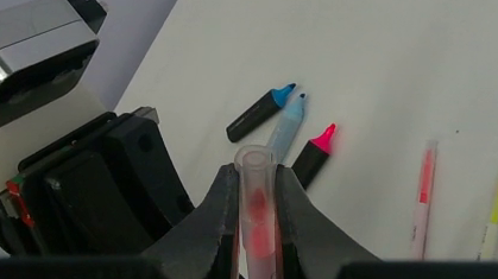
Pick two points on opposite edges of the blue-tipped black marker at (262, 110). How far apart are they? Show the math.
Physical size: about 9.7 cm
Edges: (229, 139), (293, 83)
Size in the image = sqrt((293 - 229)^2 + (139 - 83)^2) = 85 px
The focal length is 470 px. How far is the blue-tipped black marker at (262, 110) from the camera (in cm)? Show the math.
Distance = focal length * physical size / size in the image = 470 * 9.7 / 85 = 53.6 cm
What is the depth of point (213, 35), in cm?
66.5
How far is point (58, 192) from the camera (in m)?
0.171
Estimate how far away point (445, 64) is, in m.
0.402
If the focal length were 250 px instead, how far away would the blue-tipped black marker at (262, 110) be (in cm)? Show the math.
Distance = focal length * physical size / size in the image = 250 * 9.7 / 85 = 28.5 cm
